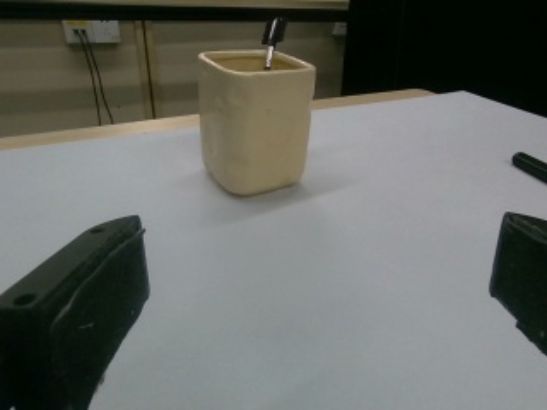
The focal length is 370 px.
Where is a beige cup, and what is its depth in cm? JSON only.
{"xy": [255, 99], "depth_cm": 28.0}
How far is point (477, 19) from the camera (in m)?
1.16
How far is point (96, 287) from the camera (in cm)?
6.9
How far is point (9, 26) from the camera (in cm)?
111.1
